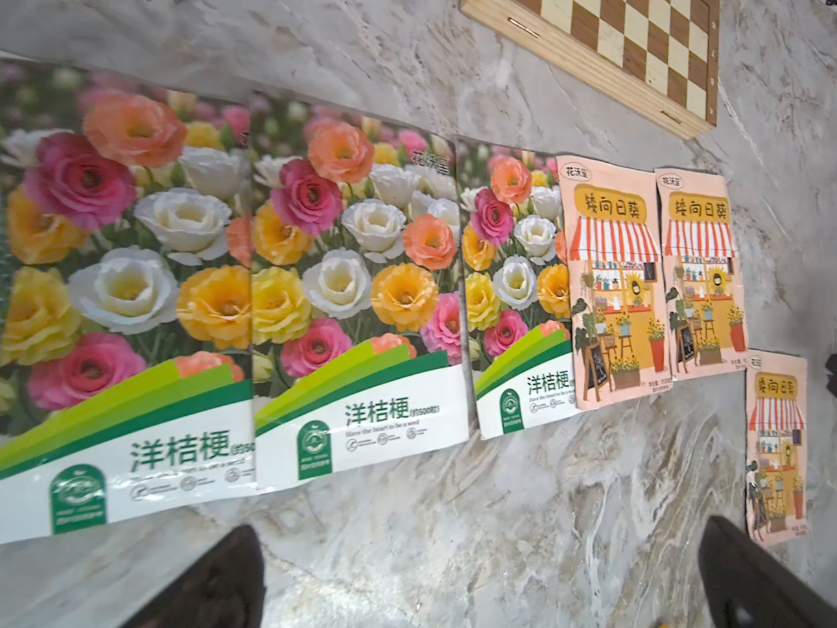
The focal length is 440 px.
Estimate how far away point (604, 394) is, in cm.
31.9
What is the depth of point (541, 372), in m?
0.292
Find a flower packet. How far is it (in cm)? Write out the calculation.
Pixel: (359, 375)
Edge pixels: (253, 292), (459, 286)
Apparent size = √((459 − 253)² + (292 − 286)²) = 206 px
Physical size ≈ 10.9 cm
Depth = focal length × physical size ÷ apparent size = 440 × 10.9 ÷ 206 = 23.3 cm
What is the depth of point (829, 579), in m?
0.478
